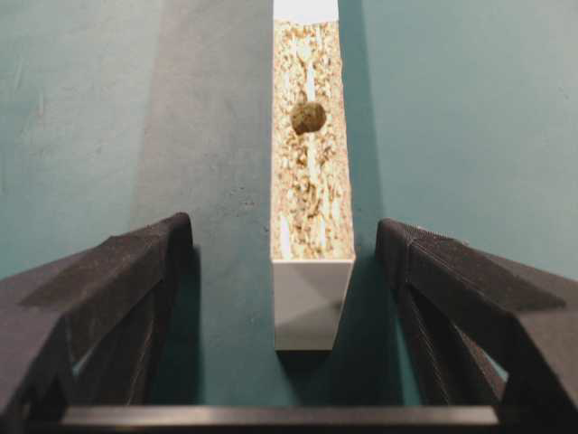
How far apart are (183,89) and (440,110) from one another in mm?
90

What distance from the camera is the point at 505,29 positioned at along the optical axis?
218 mm

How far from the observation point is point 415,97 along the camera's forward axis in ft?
0.667

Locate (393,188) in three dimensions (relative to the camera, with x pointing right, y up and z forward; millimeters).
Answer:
(36, 8, 183)

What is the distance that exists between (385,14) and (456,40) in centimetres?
2.9

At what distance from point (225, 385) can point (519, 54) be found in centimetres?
15.9

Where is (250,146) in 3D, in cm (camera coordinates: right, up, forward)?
(-0.9, 2.2, 18.9)

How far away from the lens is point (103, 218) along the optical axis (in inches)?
6.96

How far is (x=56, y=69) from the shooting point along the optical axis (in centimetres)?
20.4

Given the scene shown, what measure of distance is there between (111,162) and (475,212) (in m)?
0.118

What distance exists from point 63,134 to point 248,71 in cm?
6.7

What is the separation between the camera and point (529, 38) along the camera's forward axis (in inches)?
8.48

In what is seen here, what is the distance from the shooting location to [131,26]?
0.714 feet

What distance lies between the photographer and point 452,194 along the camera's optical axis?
0.604 feet

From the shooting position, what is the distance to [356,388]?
0.153m

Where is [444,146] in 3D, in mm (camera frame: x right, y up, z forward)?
(56, 22, 193)

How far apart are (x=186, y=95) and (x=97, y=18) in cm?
5.4

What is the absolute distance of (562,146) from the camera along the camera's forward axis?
0.628ft
